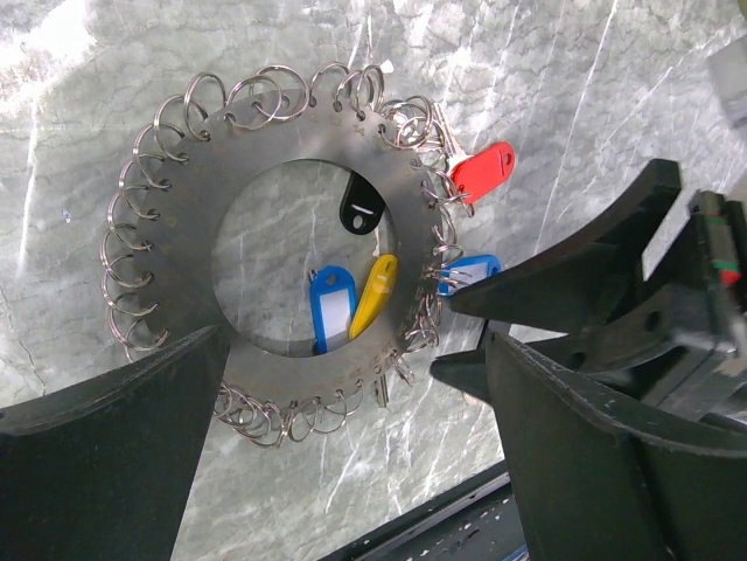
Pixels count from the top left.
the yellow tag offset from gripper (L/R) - Right: 1.0 cm.
